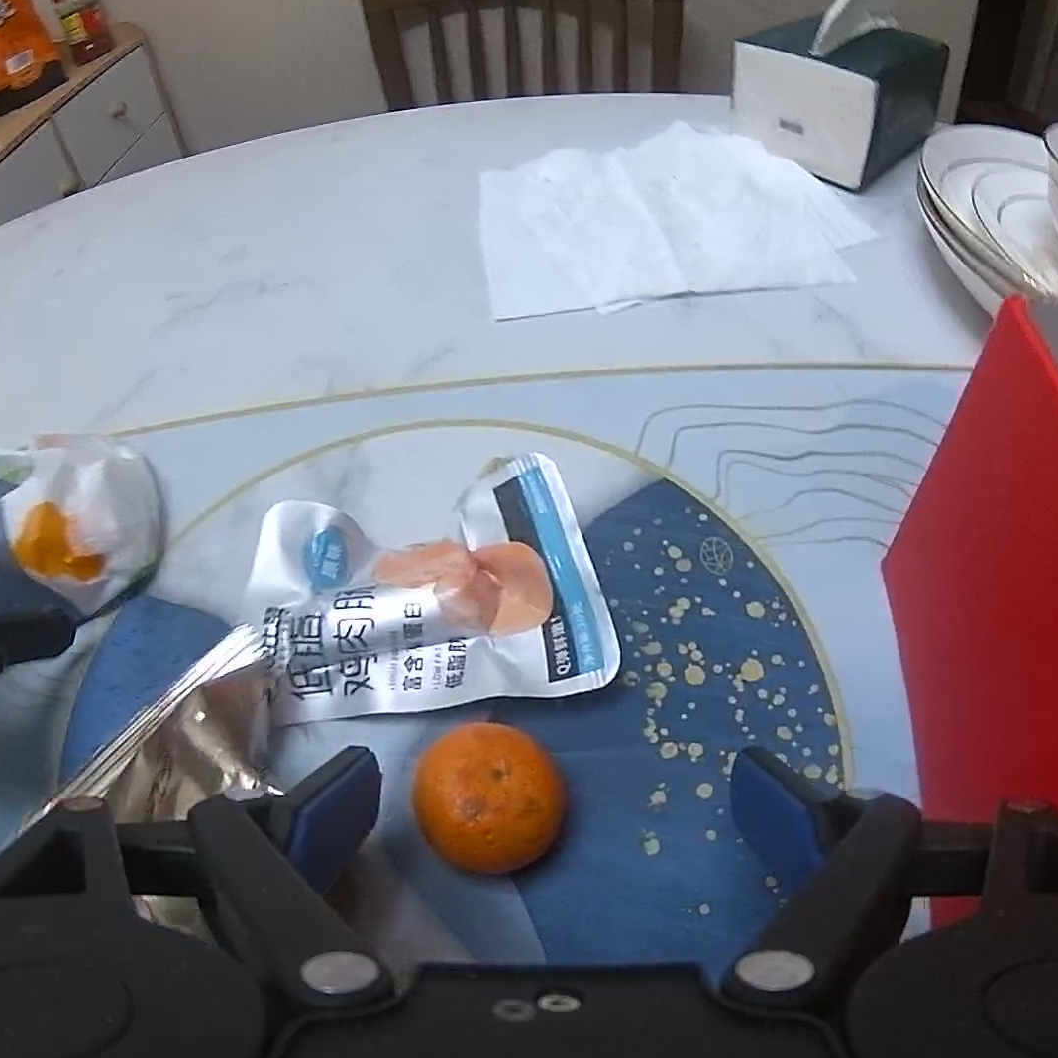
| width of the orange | 3.7 cm |
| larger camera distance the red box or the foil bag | The foil bag |
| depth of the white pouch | 20.6 cm |
